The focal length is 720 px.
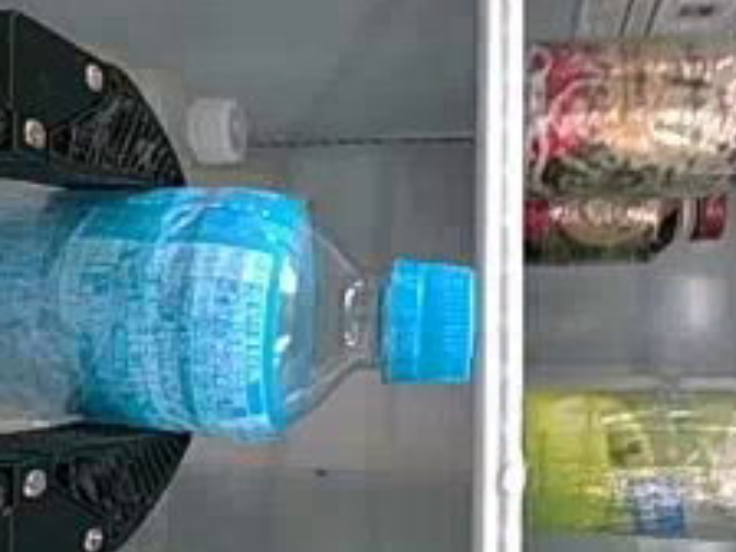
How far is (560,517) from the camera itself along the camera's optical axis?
0.26m

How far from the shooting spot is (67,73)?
148 millimetres

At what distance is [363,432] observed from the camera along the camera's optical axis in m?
0.59

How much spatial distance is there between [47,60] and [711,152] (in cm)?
22.7

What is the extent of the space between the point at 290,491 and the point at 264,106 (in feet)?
1.02

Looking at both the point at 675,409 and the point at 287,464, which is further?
the point at 287,464

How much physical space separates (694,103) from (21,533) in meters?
0.25

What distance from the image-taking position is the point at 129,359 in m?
0.16

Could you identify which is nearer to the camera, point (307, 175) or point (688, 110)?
point (688, 110)

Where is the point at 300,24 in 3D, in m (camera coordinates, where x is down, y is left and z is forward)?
(-0.143, 0.038, 0.416)

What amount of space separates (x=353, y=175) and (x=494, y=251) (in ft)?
1.31

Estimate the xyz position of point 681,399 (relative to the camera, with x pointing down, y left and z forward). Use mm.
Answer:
(47, -119, 260)

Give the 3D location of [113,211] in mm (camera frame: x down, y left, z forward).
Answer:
(-15, 59, 170)

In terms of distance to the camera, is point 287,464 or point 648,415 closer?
point 648,415

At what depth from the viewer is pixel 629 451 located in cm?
24.9

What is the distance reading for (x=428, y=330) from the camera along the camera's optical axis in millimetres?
177

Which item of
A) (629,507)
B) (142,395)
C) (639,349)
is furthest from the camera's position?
(639,349)

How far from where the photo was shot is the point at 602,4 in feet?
1.24

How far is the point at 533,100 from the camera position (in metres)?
0.27

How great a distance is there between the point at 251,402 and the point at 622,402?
0.16 m

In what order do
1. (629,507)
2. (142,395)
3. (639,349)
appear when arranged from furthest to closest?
(639,349), (629,507), (142,395)

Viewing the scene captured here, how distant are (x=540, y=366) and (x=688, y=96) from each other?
35.0 centimetres

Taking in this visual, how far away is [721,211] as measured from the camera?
0.42 metres
